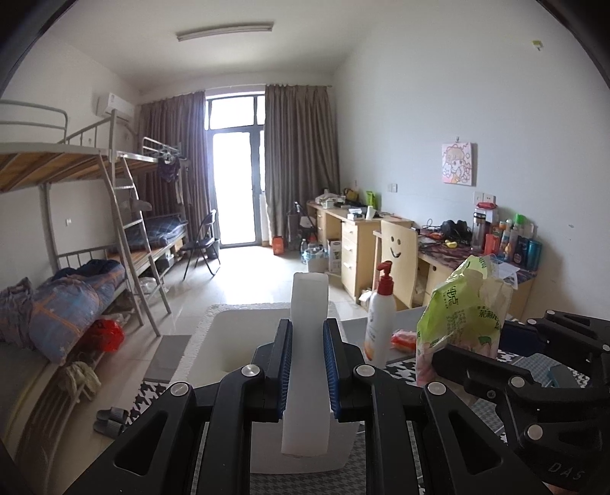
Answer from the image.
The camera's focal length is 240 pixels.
the box near <214, 335> distance from the tissue pack near <458, 312>	0.26 m.
nearer the camera, the tissue pack near <458, 312> or the box near <214, 335>	The tissue pack.
straight-line distance the point at <277, 125> to the point at <254, 144>	0.48 m.
farther from viewpoint the point at <387, 109> vs the point at <459, 280>	The point at <387, 109>.
the point at <277, 125> z distance from camera	3.17 m.
depth of the point at <254, 246>	3.84 m.
distance from the point at <254, 246> to the point at <459, 280>	3.86 m.
d(the point at <129, 329>, the point at <340, 212>)	2.29 m.
